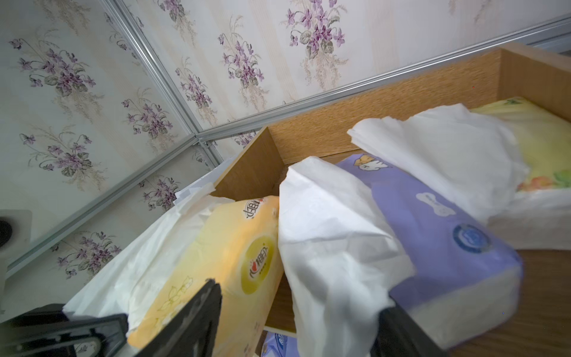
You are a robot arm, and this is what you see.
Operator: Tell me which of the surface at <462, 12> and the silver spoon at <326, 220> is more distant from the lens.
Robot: Can't see any silver spoon
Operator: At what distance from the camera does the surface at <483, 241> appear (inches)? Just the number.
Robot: 3.7
